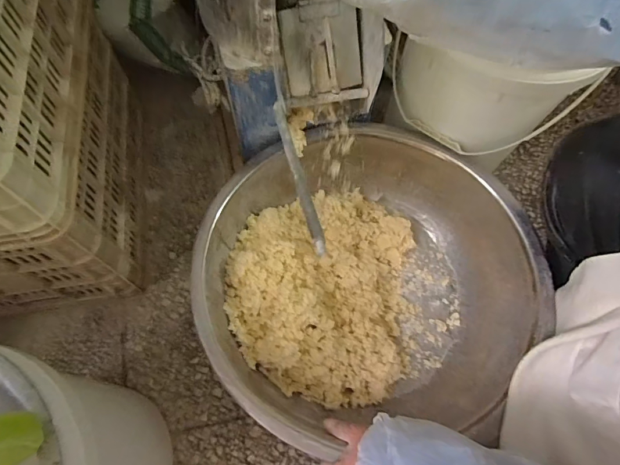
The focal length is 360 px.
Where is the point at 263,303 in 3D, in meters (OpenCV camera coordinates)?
(-0.079, 0.118, 0.602)

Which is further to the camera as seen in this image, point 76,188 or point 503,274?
point 503,274

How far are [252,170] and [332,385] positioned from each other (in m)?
0.390

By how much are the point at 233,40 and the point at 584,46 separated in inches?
16.08

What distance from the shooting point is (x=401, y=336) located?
0.694 m

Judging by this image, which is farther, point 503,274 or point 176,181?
point 176,181

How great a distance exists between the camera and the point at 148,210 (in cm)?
76.6

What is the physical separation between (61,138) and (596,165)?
0.676 m

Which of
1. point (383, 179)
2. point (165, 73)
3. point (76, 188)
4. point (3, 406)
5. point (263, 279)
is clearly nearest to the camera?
point (3, 406)

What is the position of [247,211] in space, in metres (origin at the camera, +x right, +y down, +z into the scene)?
(-0.122, -0.040, 0.703)

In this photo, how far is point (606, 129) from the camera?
46.9cm

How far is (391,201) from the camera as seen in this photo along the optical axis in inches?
31.07

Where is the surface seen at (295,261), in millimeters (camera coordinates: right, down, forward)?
(-27, 51, 645)

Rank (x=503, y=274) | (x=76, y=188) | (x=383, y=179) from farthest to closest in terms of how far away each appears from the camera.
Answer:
(x=383, y=179), (x=503, y=274), (x=76, y=188)

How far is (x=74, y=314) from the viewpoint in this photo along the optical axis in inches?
26.59

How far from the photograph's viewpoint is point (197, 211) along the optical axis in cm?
77.8

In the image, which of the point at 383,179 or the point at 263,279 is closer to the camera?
the point at 263,279

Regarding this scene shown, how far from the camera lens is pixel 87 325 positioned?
2.209 ft

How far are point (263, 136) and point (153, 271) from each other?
13.93 inches

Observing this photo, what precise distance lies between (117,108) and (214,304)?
43.9 centimetres

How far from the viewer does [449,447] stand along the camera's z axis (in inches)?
13.90

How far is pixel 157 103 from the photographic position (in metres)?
0.858

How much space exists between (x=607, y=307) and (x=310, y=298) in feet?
1.246
